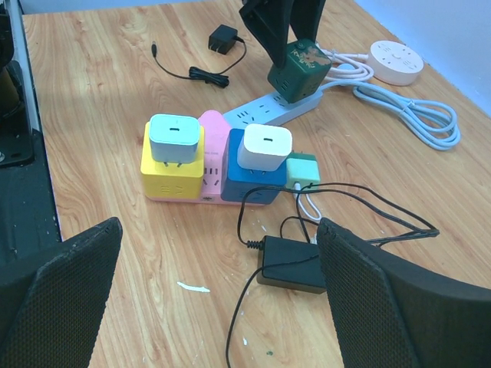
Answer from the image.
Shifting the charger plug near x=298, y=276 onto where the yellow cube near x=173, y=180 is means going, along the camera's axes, 12.2 centimetres left, 9.5 centimetres up and 1.0 centimetres back.
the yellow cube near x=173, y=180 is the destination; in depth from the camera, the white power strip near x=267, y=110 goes closer
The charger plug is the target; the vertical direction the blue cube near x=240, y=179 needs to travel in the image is down.
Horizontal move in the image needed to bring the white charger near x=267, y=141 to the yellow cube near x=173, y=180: left.
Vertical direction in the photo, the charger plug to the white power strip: up.
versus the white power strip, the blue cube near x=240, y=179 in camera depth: closer
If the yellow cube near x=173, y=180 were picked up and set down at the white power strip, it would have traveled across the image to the right.
